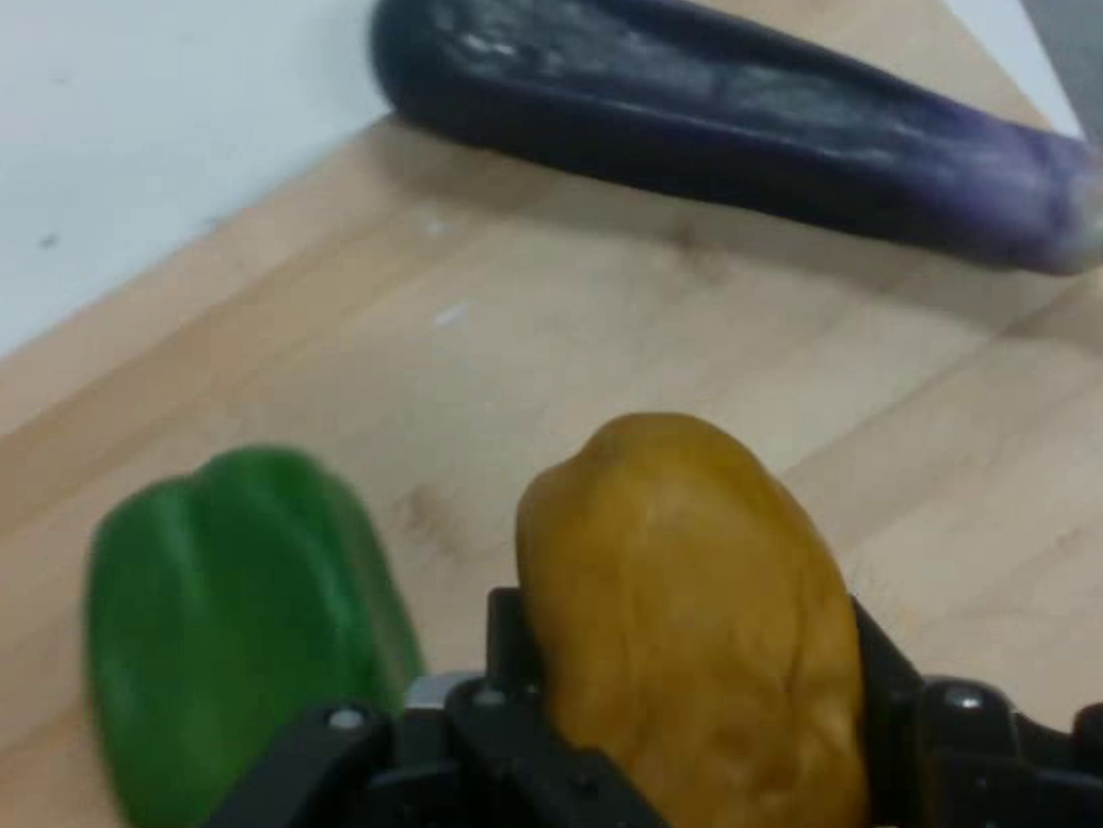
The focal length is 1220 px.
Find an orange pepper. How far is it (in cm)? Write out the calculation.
Location: (691, 618)
Opposite edges: (539, 647), (853, 615)
Size in the image = √((853 - 539)² + (647 - 615)²) = 316 px
Physical size ≈ 3.9 cm
Depth = focal length · physical size / size in the image = 1220 · 3.9 / 316 = 15.1 cm
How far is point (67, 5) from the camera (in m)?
0.354
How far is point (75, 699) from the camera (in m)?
0.311
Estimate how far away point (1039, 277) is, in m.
0.312
